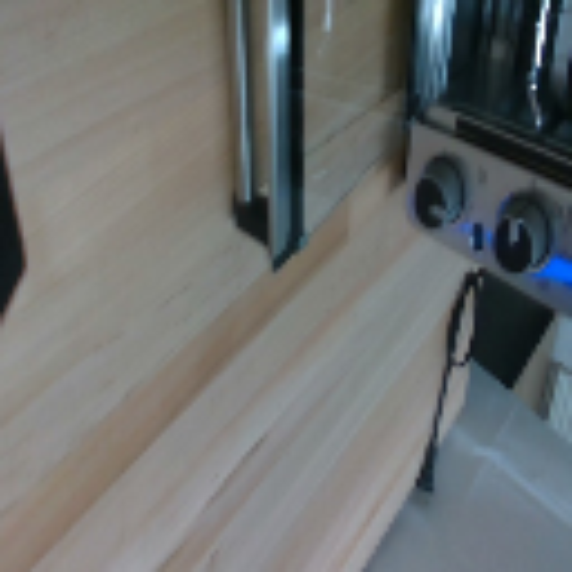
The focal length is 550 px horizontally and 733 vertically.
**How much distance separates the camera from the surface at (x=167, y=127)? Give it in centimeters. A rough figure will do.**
30 cm

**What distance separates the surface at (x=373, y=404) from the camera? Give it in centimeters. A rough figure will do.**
60 cm

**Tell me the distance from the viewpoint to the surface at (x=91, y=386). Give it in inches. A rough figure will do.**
12 in

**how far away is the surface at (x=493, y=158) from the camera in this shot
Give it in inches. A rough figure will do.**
16 in

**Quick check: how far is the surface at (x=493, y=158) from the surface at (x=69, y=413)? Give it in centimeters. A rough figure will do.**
31 cm

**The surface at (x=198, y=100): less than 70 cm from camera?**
yes

